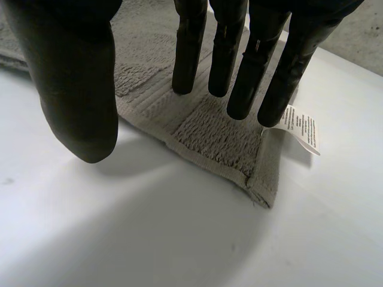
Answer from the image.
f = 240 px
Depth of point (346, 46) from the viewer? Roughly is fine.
54 centimetres

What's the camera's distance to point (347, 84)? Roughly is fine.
42 centimetres

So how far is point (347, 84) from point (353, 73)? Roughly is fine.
9 centimetres

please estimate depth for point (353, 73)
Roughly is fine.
48 centimetres

